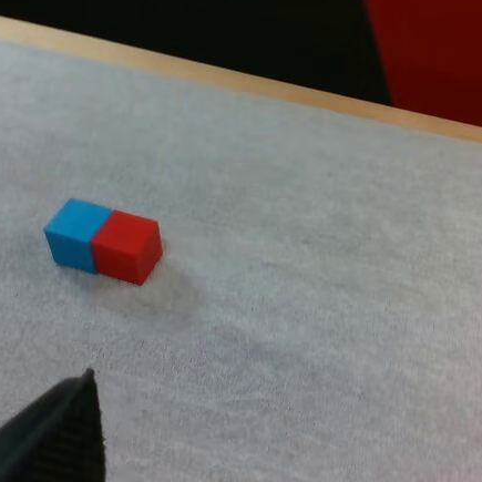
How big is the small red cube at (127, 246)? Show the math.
Physical span ≈ 5.8 cm
Edge pixels: (93, 237), (161, 256)
Span in pixels = √((161 − 93)² + (256 − 237)²) = 71 px
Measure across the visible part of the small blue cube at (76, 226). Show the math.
Physical span ≈ 5.3 cm
Edge pixels: (66, 265), (83, 200)
Span in pixels = √((83 − 66)² + (265 − 200)²) = 67 px
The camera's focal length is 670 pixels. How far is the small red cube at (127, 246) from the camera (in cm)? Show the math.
Distance = focal length × physical span / span in pixels = 670 × 5.8 / 71 = 54.7 cm
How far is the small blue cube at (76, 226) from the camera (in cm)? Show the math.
Distance = focal length × physical span / span in pixels = 670 × 5.3 / 67 = 53.0 cm
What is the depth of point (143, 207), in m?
0.598
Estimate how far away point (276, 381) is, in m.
0.479
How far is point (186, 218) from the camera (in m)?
0.590
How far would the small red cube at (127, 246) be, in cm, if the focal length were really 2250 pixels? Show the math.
Distance = focal length × physical span / span in pixels = 2250 × 5.8 / 71 = 183.8 cm
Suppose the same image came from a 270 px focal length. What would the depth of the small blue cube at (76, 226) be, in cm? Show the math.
Distance = focal length × physical span / span in pixels = 270 × 5.3 / 67 = 21.4 cm
